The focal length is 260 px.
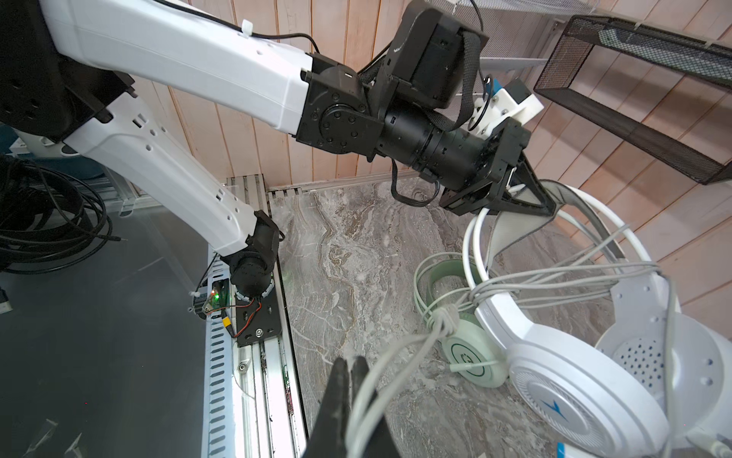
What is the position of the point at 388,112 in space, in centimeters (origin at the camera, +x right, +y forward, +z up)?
(4.0, 24.8, 10.2)

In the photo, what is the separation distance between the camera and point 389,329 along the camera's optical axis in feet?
1.493

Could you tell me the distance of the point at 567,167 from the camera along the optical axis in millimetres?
667

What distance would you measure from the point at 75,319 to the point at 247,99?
0.471m

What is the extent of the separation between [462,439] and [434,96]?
0.424 metres

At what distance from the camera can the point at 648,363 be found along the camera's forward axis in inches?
8.44

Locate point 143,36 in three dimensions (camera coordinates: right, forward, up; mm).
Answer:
(-155, 194, 133)

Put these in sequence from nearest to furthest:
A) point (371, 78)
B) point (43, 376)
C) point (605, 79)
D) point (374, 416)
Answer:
point (374, 416)
point (371, 78)
point (43, 376)
point (605, 79)

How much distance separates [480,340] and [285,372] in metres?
0.292

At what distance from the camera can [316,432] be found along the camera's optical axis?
0.062 meters

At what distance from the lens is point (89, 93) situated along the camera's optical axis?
22.7 centimetres

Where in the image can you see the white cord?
(442, 317)

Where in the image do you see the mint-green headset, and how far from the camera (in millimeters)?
(471, 348), 366 millimeters

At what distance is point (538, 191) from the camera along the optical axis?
271mm

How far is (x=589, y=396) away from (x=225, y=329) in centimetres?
45.0

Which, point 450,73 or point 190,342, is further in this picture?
point 190,342

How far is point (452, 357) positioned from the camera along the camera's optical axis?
1.340 feet

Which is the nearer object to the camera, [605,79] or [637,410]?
[637,410]

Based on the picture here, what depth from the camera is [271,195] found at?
671 millimetres
